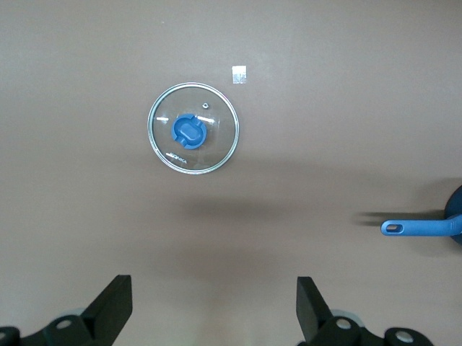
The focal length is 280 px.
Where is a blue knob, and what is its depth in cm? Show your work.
Pixel: (193, 127)
Edge pixels: (175, 120), (203, 142)
Apparent size = sqrt((203 - 175)^2 + (142 - 120)^2) = 36 px
Actual size: about 6.2 cm
Depth = focal length * actual size / apparent size = 280 * 6.2 / 36 = 48.2 cm
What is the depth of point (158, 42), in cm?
49.9
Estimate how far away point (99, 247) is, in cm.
59.6
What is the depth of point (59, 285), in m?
0.620
